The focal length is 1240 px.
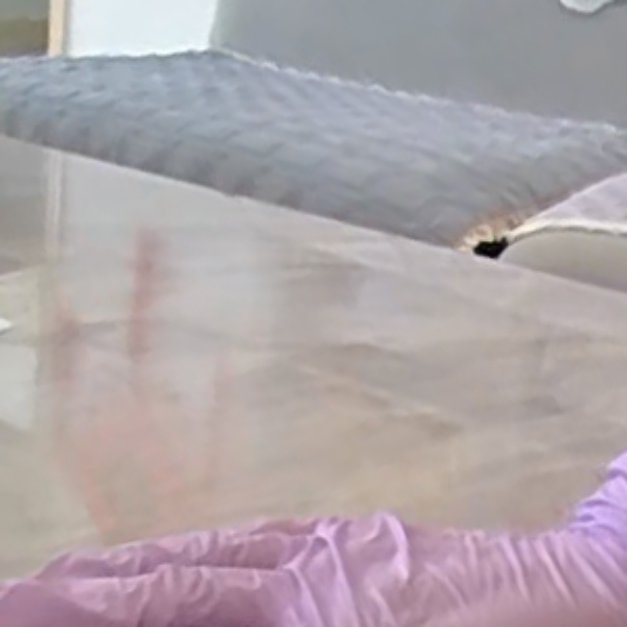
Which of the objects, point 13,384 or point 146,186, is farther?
point 146,186

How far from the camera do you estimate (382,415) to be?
0.463 meters

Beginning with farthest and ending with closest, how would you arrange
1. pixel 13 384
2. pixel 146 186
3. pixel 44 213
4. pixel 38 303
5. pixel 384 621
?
pixel 146 186 → pixel 44 213 → pixel 38 303 → pixel 13 384 → pixel 384 621

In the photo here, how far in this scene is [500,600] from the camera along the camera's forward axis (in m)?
0.269

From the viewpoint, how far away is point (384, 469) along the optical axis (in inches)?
16.32

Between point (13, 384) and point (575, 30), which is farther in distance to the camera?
point (575, 30)

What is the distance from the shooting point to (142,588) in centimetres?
28.1

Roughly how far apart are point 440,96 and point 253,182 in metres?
0.615

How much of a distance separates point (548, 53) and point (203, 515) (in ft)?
4.833

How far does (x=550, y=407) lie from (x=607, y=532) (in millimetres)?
206

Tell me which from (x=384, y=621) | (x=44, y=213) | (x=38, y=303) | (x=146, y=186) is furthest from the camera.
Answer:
(x=146, y=186)

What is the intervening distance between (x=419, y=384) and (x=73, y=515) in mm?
186

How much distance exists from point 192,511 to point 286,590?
98 millimetres

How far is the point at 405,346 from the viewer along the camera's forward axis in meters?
0.550

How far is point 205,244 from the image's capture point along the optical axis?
67.7 cm

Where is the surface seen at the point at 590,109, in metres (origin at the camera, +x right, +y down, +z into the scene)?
(0.379, -0.276, 1.755)

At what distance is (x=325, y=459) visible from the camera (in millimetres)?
418

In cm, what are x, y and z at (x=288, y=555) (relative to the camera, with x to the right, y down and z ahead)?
(-0.6, 5.9, 29.8)

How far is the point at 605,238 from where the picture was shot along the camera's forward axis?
1133 millimetres

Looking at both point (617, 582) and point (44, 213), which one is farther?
point (44, 213)

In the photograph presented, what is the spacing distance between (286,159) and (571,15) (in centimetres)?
60.2

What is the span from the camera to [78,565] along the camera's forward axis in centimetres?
30.2

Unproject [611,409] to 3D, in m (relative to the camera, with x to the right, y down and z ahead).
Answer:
(0.119, 0.039, 0.499)
